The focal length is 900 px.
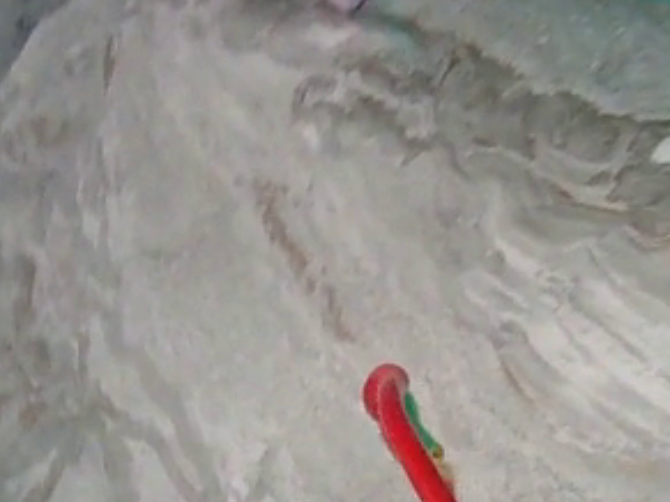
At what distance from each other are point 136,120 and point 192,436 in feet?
0.729

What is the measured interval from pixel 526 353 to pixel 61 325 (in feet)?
0.969

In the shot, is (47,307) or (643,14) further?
(47,307)

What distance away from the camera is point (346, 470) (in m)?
0.378

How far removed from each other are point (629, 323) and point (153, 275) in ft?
0.901

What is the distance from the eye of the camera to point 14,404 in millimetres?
533

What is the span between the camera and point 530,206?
376 millimetres

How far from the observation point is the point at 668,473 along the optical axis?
11.64 inches

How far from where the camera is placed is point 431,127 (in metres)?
0.429

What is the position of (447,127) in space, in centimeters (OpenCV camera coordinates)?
(5.4, -5.8, 42.3)

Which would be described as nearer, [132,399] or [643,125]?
[643,125]

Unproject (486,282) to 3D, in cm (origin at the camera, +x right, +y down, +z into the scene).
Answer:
(6.4, 1.3, 37.5)

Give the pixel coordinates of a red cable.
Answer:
[434, 496]

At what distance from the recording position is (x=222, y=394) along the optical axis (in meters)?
0.439

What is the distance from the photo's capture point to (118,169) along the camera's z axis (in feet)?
1.861

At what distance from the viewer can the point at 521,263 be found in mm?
368

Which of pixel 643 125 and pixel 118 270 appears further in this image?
pixel 118 270

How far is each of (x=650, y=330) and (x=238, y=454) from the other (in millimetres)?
198
